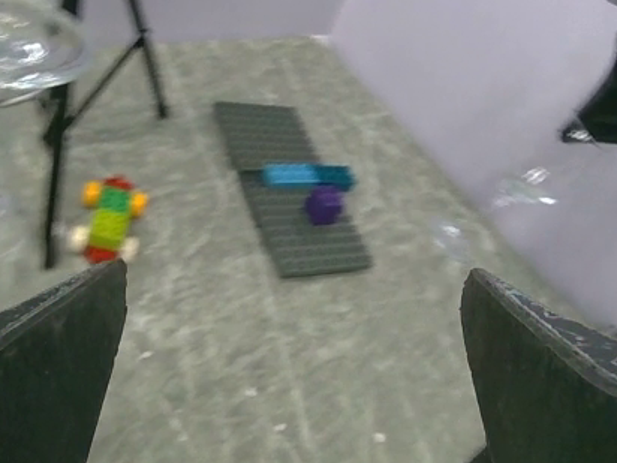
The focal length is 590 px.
| the purple brick aperture needed | 2 in |
| Euclidean distance the small toy brick car at (116, 203) to the purple brick at (325, 200) | 10 in |
| the small toy brick car vs the purple brick nearer | the small toy brick car |
